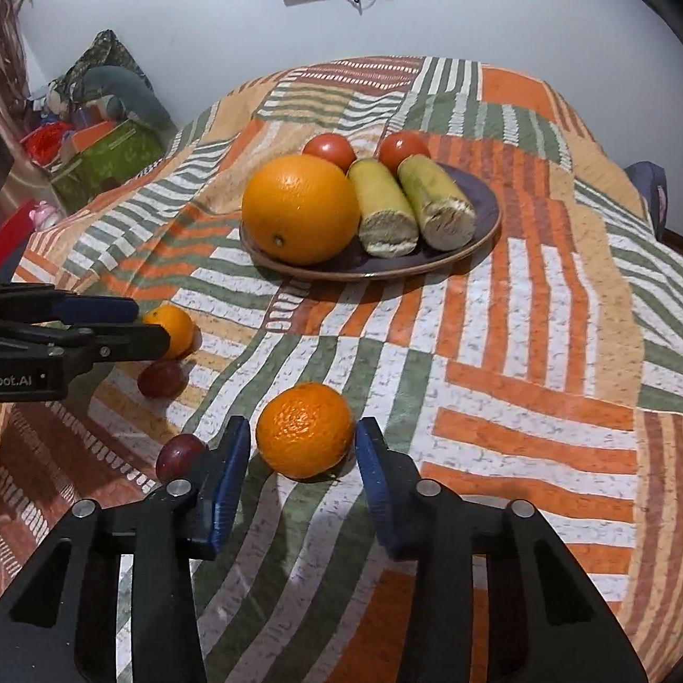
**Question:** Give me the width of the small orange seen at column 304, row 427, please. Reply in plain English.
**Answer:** Edge to edge, the small orange seen at column 304, row 427 spans 3.5 cm.

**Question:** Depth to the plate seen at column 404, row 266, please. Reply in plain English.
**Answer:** Along the camera's viewing axis, the plate seen at column 404, row 266 is 15.8 cm out.

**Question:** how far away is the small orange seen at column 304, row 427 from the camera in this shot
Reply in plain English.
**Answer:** The distance from the camera to the small orange seen at column 304, row 427 is 10.6 cm.

